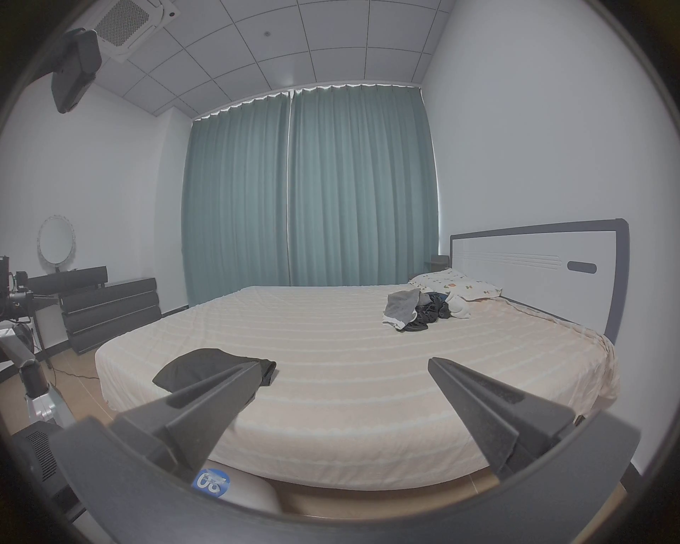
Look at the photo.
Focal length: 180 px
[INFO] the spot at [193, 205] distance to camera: 2.00m
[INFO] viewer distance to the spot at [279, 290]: 1.58m
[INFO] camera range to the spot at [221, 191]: 1.97m
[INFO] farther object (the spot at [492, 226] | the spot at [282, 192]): The spot at [282, 192]
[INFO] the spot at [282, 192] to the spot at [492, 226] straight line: 2.02m
